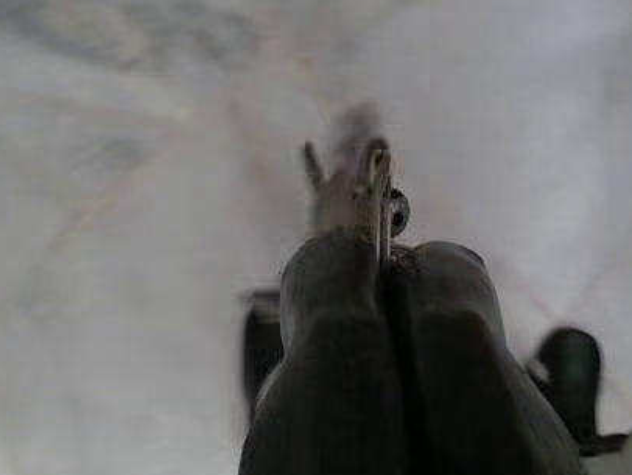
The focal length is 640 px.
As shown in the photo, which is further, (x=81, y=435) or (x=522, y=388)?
(x=81, y=435)

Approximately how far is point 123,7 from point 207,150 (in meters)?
0.158

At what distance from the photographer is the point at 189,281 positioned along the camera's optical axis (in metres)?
0.614

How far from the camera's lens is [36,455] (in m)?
0.608

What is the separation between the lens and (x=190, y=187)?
61.4cm

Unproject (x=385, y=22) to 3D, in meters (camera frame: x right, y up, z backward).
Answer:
(0.069, 0.211, -0.622)

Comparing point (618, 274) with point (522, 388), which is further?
point (618, 274)

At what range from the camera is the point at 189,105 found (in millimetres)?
614

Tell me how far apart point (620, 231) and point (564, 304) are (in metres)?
0.096

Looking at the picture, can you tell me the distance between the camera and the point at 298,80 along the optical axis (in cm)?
61.8

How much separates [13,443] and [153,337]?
16.6 centimetres

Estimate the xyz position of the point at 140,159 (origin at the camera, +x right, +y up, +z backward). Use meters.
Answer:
(-0.167, 0.075, -0.612)

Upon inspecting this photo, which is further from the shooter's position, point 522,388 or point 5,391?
point 5,391

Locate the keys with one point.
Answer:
(366, 190)

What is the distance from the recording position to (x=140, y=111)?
2.007ft

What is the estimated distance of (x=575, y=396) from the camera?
0.621 m

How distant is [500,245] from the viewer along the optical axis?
633 mm

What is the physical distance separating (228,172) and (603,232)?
0.385 metres
